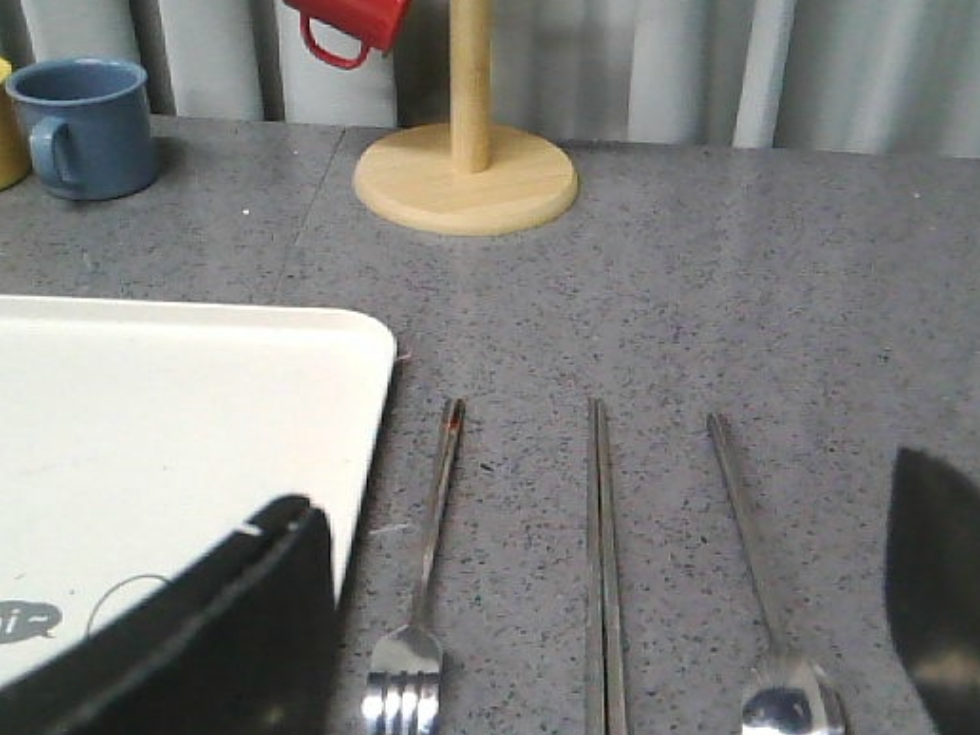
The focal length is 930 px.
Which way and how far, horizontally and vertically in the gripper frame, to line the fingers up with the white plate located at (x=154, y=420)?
202 mm to the left, then 127 mm down
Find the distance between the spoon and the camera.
~319 mm
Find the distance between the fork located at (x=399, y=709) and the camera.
~309 mm
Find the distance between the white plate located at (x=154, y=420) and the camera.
~419 mm
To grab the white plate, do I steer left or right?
left
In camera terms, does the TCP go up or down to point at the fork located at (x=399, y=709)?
down
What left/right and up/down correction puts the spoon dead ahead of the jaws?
61 mm to the right, then 174 mm down
